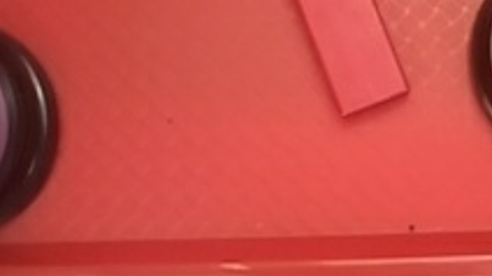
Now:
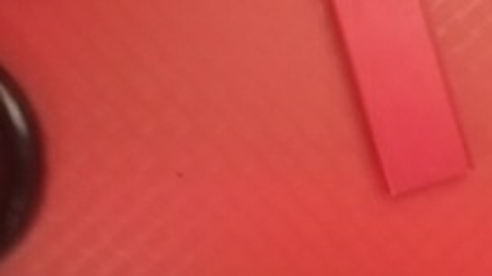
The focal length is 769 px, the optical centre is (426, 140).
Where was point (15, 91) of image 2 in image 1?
[32, 61]
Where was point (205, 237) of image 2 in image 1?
[194, 171]
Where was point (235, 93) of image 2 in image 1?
[212, 49]
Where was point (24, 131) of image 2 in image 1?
[41, 93]
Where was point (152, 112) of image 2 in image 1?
[144, 70]
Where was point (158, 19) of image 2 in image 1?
out of view
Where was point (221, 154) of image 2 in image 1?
[203, 100]
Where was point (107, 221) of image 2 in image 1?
[112, 163]
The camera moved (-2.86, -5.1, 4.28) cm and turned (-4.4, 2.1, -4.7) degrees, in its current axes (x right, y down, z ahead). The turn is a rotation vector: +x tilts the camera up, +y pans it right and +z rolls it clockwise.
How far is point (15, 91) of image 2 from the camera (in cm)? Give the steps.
Match in image 1: (32, 61)
Lens distortion: too large to triangulate
Depth by eye ≈ 24.1 cm
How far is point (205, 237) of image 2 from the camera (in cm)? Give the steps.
Match in image 1: (194, 171)
Lens distortion: small
With the camera's turn undone = (194, 171) rotated by (4.4, -2.1, 4.7) degrees = (163, 91)
Parallax in y = 91 - 237 = -146 px
Pixels from centre = 91 - 140 = -49 px
Depth = (focal length · move down - pixels from centre · move ahead) / parallax = (769 · (-5.1) - (-49) · 4.28) / (-146) = (-3921.9 - (-209.72)) / (-146) = -3712.18 / (-146) = 25.4 cm
